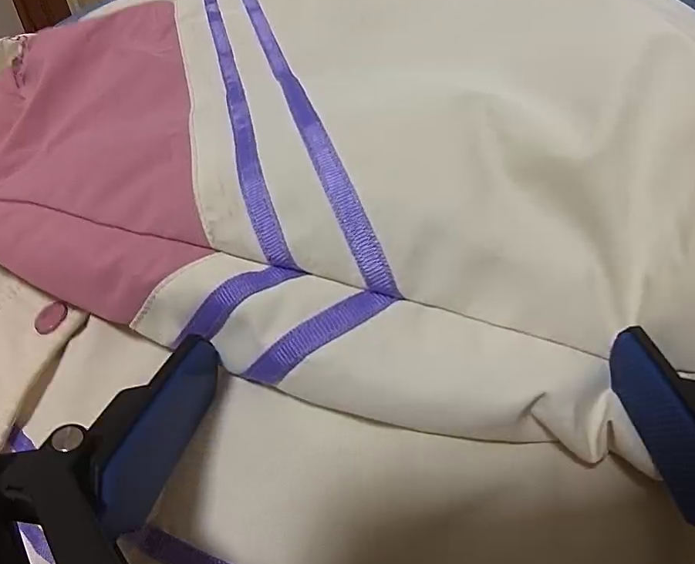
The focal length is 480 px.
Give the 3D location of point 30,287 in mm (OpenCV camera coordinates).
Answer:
(-120, 7, 152)

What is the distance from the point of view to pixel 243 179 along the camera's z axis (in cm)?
12.9

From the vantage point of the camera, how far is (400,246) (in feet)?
0.366

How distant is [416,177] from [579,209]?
0.040 m

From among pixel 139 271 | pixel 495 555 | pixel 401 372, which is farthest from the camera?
pixel 139 271

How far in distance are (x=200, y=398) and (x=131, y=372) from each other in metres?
0.032

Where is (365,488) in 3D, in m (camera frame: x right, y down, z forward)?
(0.002, 0.044, 0.094)

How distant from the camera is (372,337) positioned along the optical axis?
0.353 ft

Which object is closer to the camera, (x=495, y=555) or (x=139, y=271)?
(x=495, y=555)

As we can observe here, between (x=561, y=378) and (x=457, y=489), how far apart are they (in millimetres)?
33

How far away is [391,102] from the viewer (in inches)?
4.86

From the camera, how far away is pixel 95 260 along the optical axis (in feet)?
0.437

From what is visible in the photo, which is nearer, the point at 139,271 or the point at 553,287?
the point at 553,287

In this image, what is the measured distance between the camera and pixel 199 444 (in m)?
0.104

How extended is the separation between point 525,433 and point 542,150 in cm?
6.7

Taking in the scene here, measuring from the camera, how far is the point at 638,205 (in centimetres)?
9.7

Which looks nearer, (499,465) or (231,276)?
(499,465)

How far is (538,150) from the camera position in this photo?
105 mm

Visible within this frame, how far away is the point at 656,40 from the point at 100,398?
0.629ft

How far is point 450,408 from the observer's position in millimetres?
98

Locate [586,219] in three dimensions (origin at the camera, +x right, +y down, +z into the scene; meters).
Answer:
(0.056, -0.013, 0.101)

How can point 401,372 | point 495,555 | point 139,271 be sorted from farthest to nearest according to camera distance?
point 139,271 → point 401,372 → point 495,555
